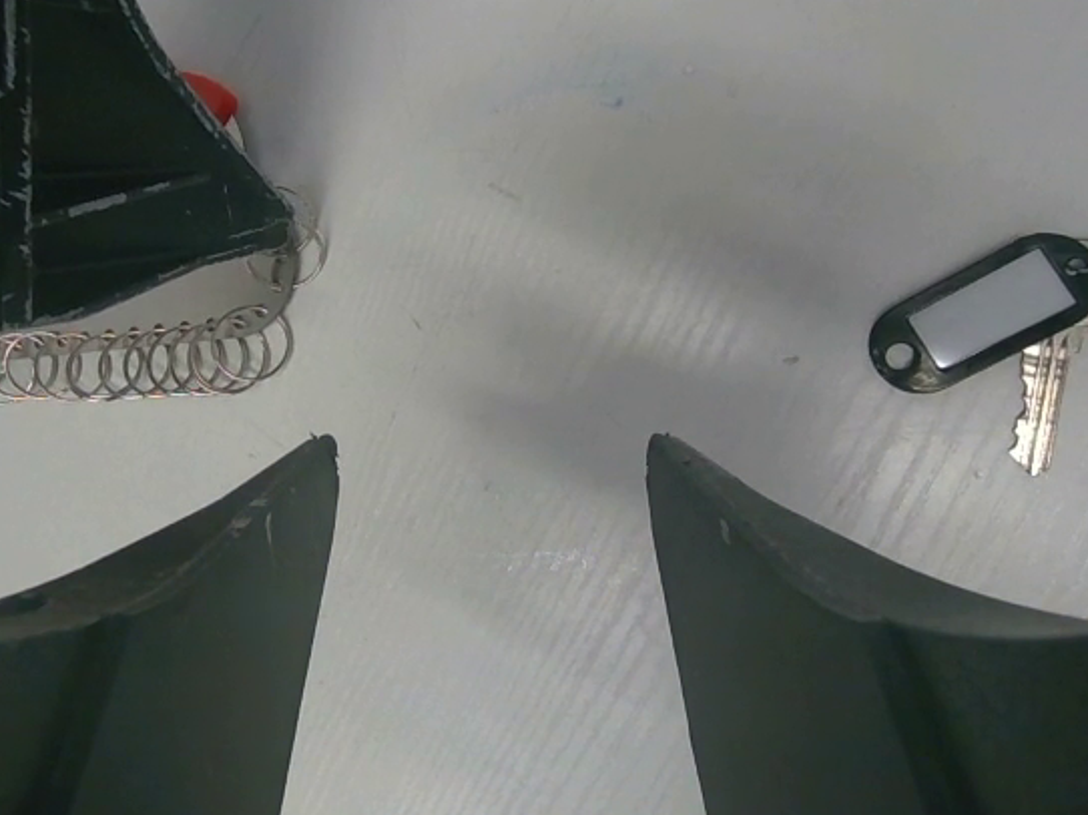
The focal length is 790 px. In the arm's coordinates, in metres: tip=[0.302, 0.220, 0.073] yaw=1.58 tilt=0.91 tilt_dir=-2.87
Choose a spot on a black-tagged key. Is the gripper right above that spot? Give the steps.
Black-tagged key: at (1020, 296)
Spot straight below the gripper: (567, 429)
Offset right in the image ≈ 0.104 m
Offset up in the image ≈ 0.032 m
Image right, in the arm's axes = (cos(yaw), sin(yaw)) = (cos(1.58), sin(1.58)) = (-0.009, 1.000)
Image up, in the arm's axes = (-sin(yaw), cos(yaw)) = (-1.000, -0.009)
Move = offset right × image right + offset up × image up = 0.104 × (-0.009, 1.000) + 0.032 × (-1.000, -0.009) = (-0.033, 0.104) m
Goal = tip + move = (0.302, 0.220) + (-0.033, 0.104) = (0.269, 0.324) m
Length of the move = √((-0.033)² + 0.104²) = 0.109 m
Lined up (within 0.02 m)? 0.109 ≥ 0.02, so no
